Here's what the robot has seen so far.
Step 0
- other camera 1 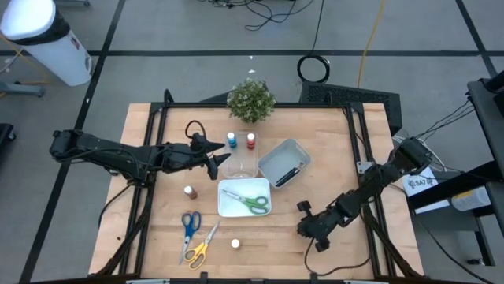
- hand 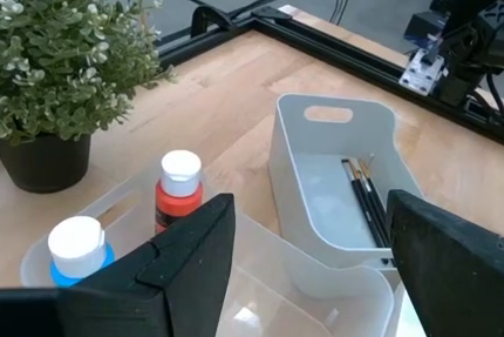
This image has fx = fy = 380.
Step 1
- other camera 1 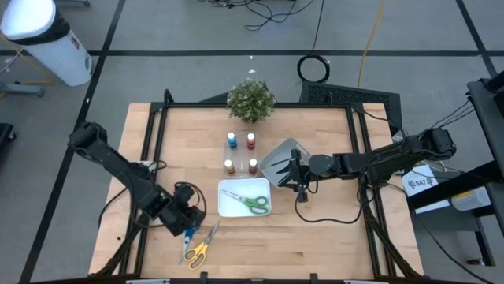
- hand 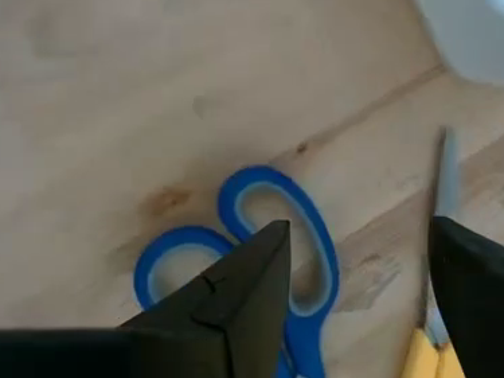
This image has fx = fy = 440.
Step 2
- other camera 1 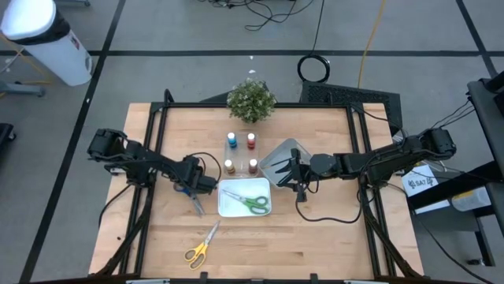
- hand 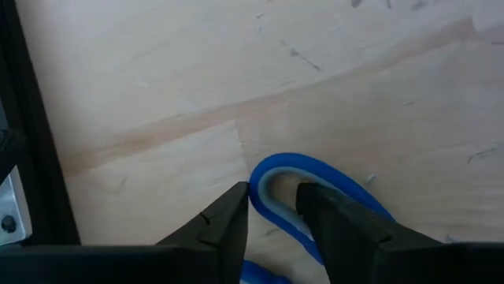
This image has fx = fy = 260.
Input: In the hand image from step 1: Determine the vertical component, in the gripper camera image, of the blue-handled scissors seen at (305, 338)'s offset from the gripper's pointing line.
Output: That's 0.081 m down, gripper frame.
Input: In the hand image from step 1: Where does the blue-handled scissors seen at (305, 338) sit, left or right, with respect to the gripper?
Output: Confirmed: left.
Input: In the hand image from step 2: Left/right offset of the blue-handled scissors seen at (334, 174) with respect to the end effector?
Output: 0.017 m right, approximately.
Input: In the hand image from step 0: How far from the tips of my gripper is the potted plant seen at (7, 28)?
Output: 0.203 m.
